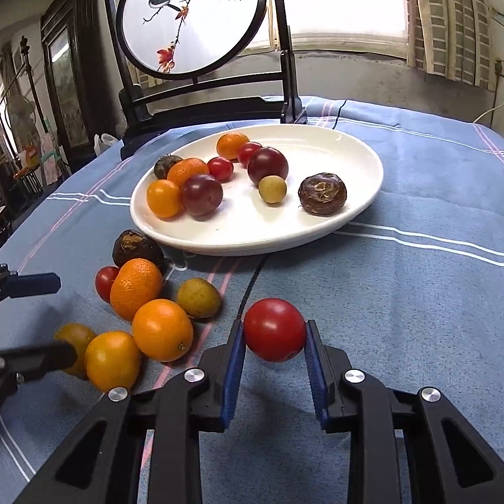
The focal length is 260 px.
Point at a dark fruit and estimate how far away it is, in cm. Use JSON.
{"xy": [323, 192], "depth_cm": 20.2}
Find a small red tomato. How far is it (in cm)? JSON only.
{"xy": [274, 328], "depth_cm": 10.6}
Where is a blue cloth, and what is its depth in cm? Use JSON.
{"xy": [462, 284], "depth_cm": 15.0}
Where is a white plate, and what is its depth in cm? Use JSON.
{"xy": [244, 226], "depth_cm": 21.4}
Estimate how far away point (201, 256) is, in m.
0.202
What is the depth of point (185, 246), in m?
0.163
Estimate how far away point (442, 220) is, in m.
0.200
